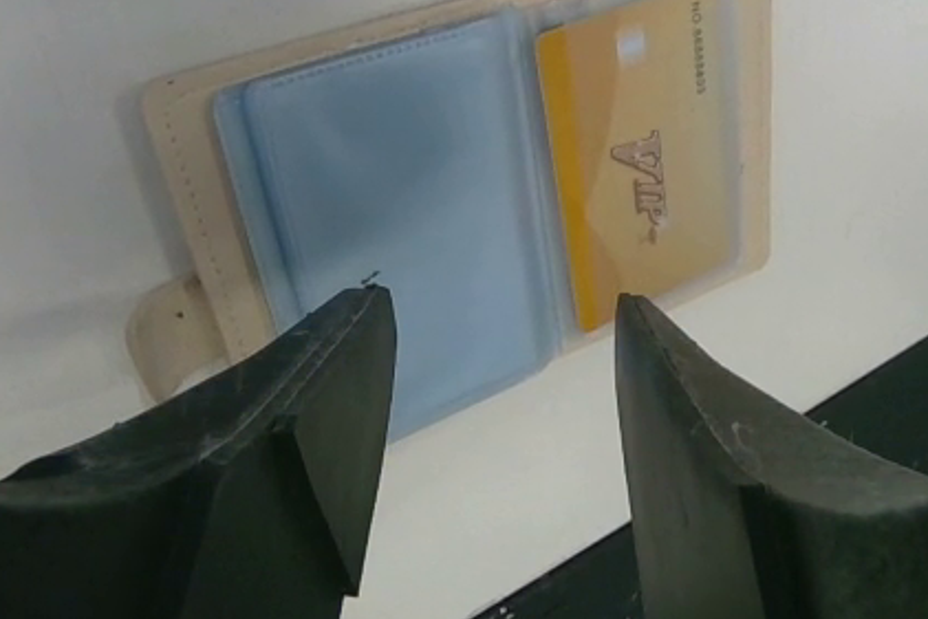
Moving straight along its axis, the tool tip reaches the level of the yellow credit card at (633, 73) after 8.3 cm.
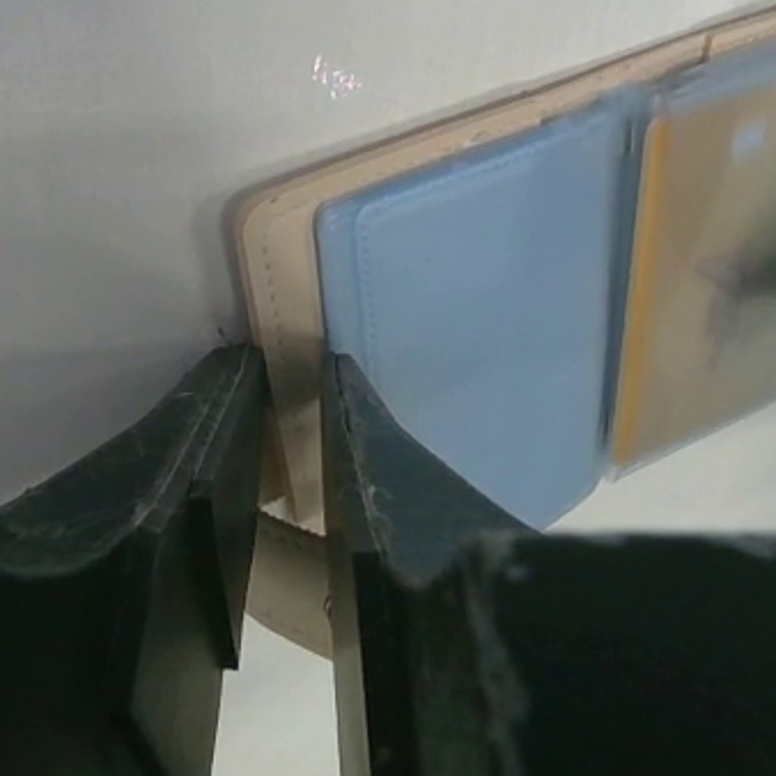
Moving straight along its axis, the tool tip reaches the level of the gold card at (740, 168) after 4.8 cm.
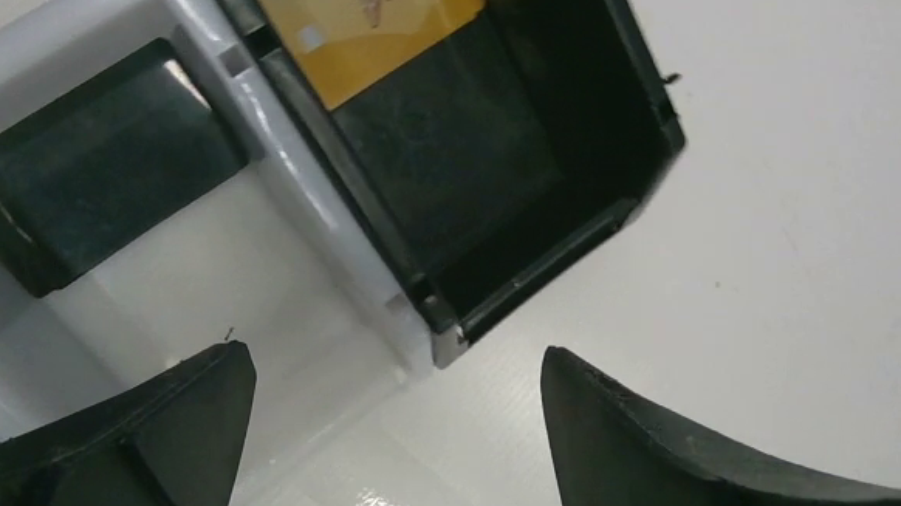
Moving straight along its axis, the tool tip reaches the level of the dark rectangle at (132, 146) after 9.6 cm.
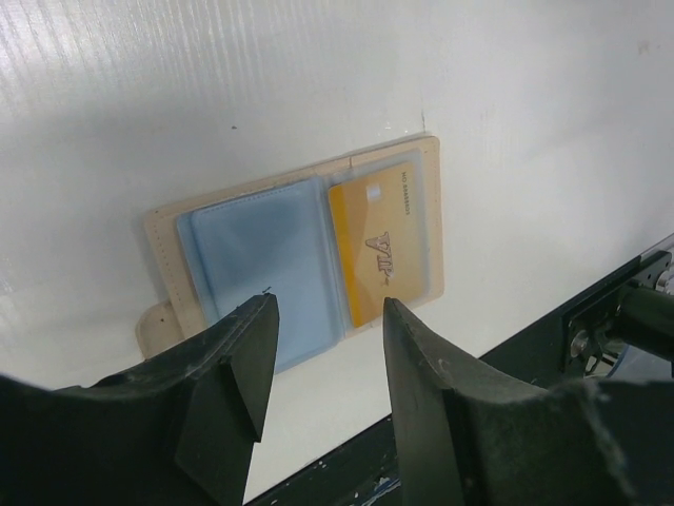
Moving straight along its axis, the tool tip reaches the level of the yellow credit card at (375, 208) after 8.0 cm.
